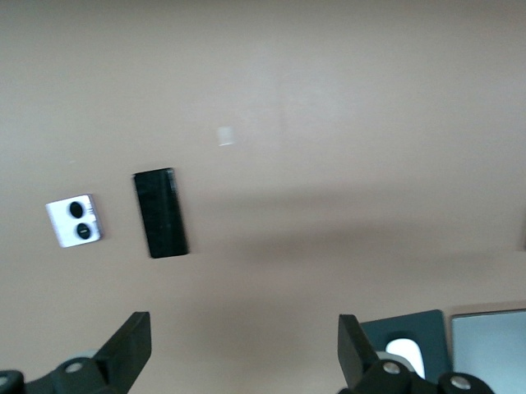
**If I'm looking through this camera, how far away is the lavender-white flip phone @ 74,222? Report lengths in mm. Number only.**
568

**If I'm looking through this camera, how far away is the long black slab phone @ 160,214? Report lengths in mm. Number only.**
563

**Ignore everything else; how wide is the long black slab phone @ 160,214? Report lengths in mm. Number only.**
72

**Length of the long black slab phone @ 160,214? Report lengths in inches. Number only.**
6.1

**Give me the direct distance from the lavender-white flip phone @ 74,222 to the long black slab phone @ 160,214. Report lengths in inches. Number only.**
6.2

